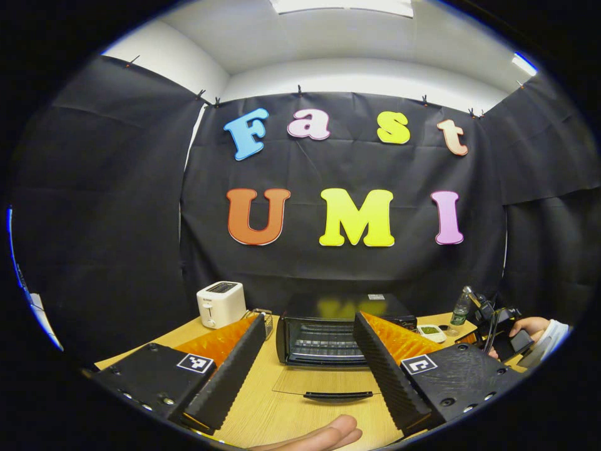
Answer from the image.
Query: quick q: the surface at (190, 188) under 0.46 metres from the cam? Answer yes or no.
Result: No.
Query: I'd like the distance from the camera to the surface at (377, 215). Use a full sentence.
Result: The depth of the surface at (377, 215) is 84.2 centimetres.
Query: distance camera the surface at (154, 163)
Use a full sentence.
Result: In this image, the depth of the surface at (154, 163) is roughly 72.6 centimetres.
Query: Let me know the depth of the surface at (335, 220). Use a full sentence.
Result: Relative to the camera, the surface at (335, 220) sits at a depth of 86.4 centimetres.
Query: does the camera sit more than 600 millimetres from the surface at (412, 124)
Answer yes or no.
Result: Yes.
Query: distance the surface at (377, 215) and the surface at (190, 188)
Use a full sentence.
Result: In the real scene, the surface at (377, 215) and the surface at (190, 188) are separated by 95.2 centimetres, point to point.
